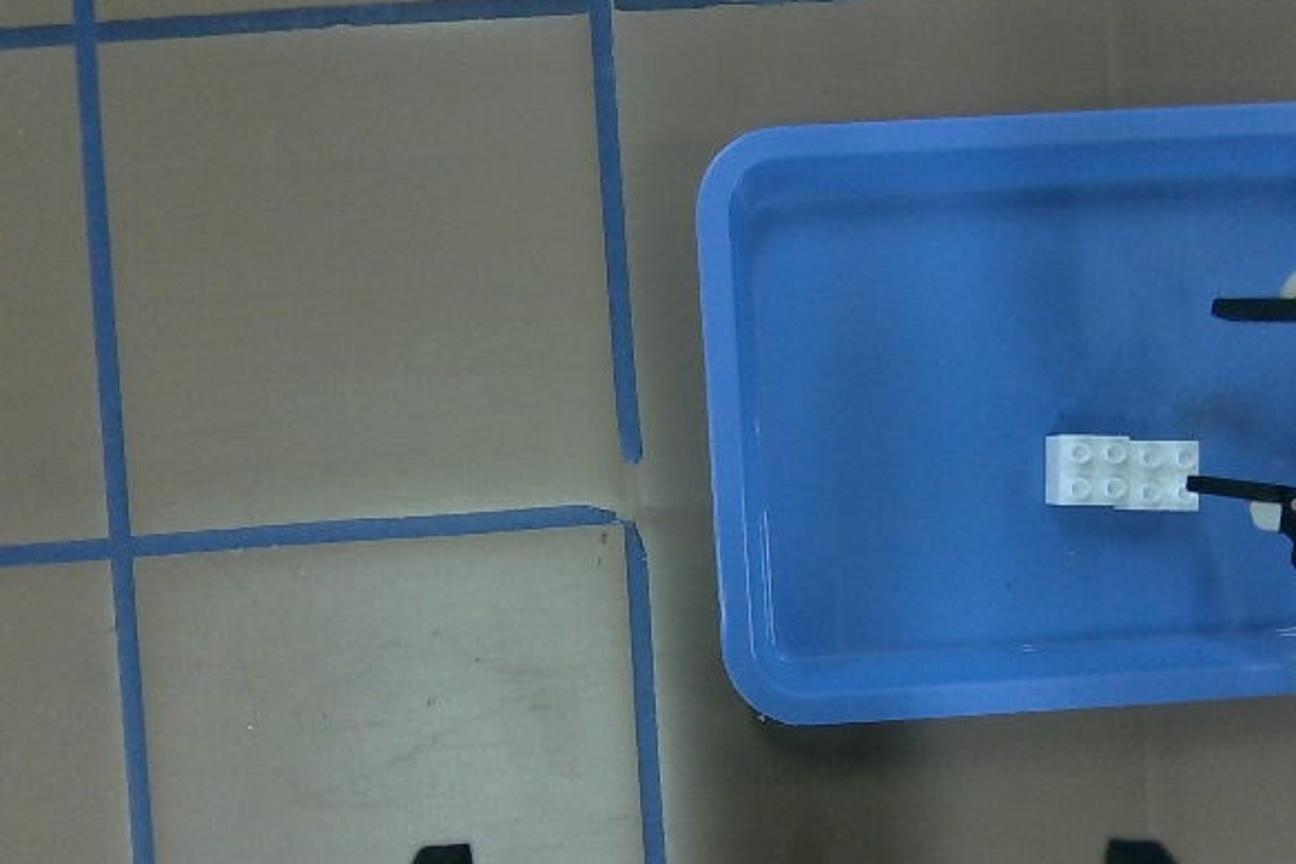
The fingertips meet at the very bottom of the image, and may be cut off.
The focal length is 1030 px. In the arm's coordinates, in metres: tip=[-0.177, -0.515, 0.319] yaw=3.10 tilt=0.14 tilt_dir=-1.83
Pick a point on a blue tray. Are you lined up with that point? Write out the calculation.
Blue tray: pixel (938, 293)
Going straight down, the gripper lands at: (728, 631)
Offset right in the picture: about 0.104 m
Offset up in the picture: about 0.156 m
Picture right, in the arm's axes = (cos(yaw), sin(yaw)) = (cos(3.10), sin(3.10)) = (-0.999, 0.042)
Picture up, in the arm's axes = (-sin(yaw), cos(yaw)) = (-0.042, -0.999)
Move = offset right * picture right + offset up * picture up = 0.104 * (-0.999, 0.042) + 0.156 * (-0.042, -0.999) = (-0.110, -0.151) m
Goal = tip + move = (-0.177, -0.515) + (-0.110, -0.151) = (-0.287, -0.666) m
Distance to move = sqrt((-0.110)^2 + (-0.151)^2) = 0.187 m
Lined up (within 0.02 m)? 0.187 >= 0.02, so no
